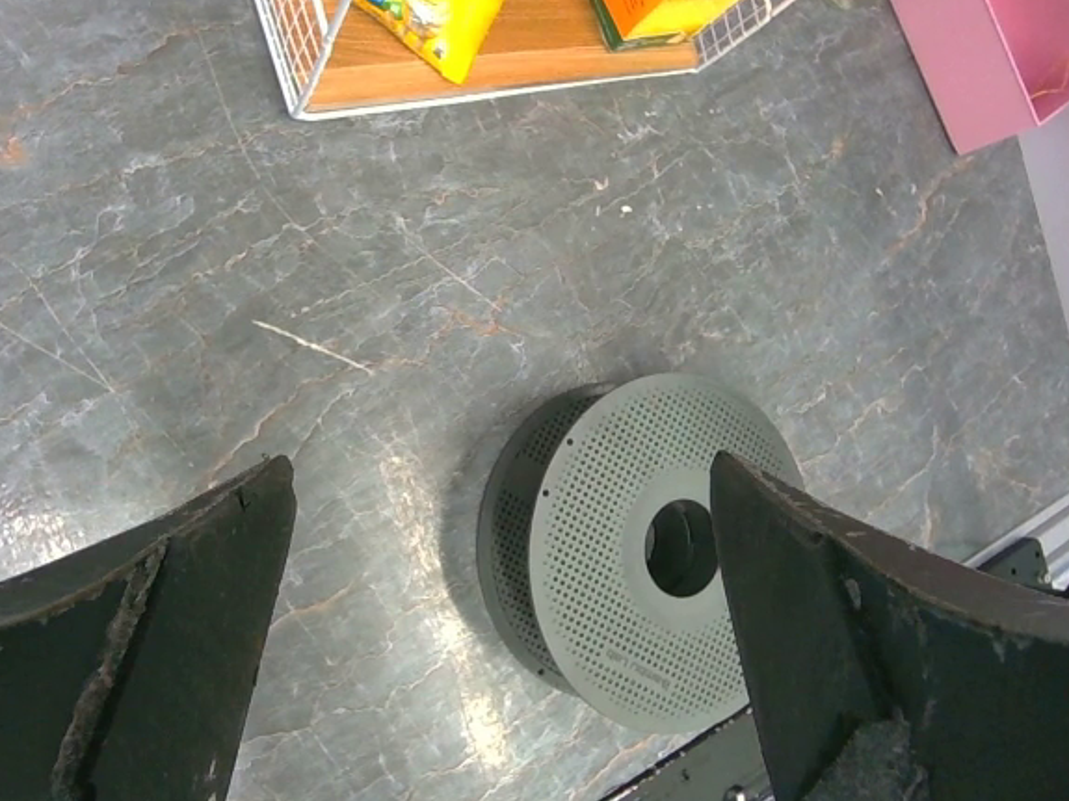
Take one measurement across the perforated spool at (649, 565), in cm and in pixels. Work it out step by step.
Real size ≈ 19.0 cm
Endpoints: (612, 718), (696, 379)
Apparent size = √((696 − 612)² + (718 − 379)²) = 349 px
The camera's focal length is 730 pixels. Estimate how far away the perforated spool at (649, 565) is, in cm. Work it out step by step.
Depth = focal length × real size ÷ apparent size = 730 × 19.0 ÷ 349 = 39.7 cm
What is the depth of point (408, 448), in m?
0.412
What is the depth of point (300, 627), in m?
0.377
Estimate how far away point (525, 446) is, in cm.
41.1
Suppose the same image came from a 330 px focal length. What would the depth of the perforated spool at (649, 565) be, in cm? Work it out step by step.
Depth = focal length × real size ÷ apparent size = 330 × 19.0 ÷ 349 = 18.0 cm
